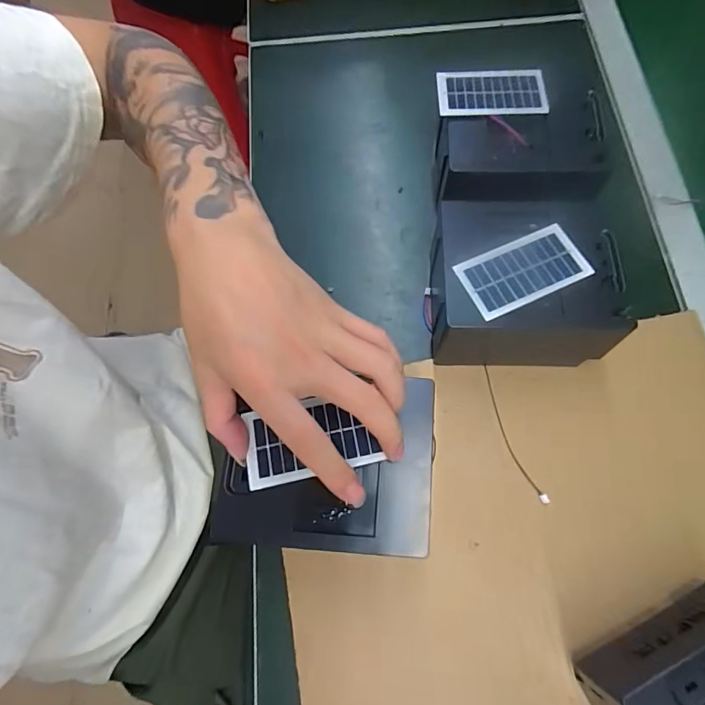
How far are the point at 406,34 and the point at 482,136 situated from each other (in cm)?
24.0

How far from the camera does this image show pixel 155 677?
458 mm

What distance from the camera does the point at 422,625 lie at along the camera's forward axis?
337 millimetres

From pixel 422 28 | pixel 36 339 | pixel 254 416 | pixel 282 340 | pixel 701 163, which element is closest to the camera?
pixel 282 340

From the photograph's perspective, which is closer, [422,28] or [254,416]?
[254,416]

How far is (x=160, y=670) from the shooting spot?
17.96 inches

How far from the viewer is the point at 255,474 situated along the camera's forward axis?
0.28 m

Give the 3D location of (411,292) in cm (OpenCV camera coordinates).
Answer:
(5.9, -5.6, 40.1)

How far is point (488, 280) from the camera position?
12.29 inches

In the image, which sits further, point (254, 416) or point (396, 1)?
point (396, 1)

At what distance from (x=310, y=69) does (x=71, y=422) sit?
1.480ft

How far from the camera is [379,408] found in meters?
0.24

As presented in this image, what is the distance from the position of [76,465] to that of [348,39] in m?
0.54

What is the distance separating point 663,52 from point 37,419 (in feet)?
3.21

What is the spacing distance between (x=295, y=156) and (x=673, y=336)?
407mm

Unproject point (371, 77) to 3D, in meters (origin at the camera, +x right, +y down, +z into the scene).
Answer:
(0.025, -0.315, 0.495)

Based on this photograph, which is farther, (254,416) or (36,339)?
(36,339)

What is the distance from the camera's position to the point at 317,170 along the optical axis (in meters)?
0.45

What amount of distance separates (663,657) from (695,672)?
0.02 m

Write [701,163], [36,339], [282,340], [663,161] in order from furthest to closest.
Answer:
[701,163]
[663,161]
[36,339]
[282,340]

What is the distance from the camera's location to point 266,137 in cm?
46.2

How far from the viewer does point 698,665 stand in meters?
0.23

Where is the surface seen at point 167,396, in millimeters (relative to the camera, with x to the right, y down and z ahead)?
(-214, 53, 508)
